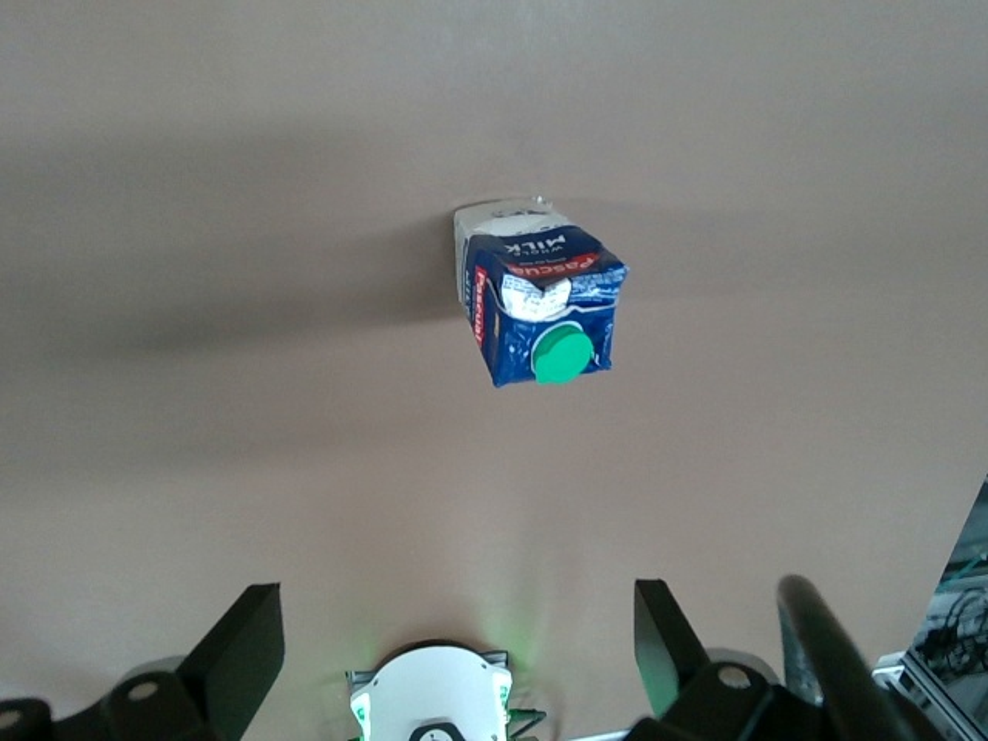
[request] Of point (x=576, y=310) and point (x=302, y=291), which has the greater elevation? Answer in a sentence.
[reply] Point (x=576, y=310) is higher.
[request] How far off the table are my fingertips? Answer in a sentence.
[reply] The drop is 13.9 inches.
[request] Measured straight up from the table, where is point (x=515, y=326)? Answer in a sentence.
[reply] Its height is 8.0 inches.
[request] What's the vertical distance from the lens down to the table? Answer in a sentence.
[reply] The camera is at 18.5 inches.
